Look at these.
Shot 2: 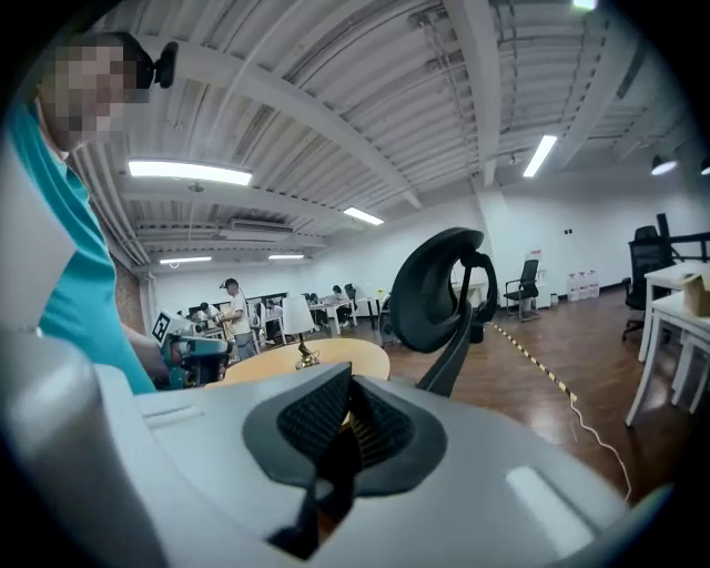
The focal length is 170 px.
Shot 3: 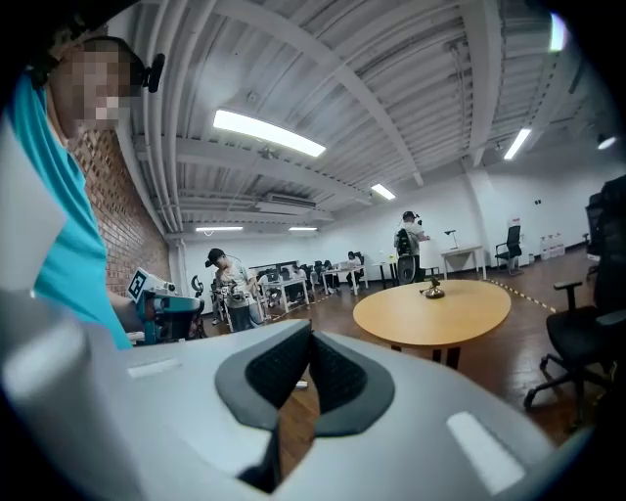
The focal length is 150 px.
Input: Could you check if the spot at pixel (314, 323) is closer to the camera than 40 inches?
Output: no
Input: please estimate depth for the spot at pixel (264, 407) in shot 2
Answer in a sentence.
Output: The camera is 2.1 inches from the spot at pixel (264, 407) in shot 2.
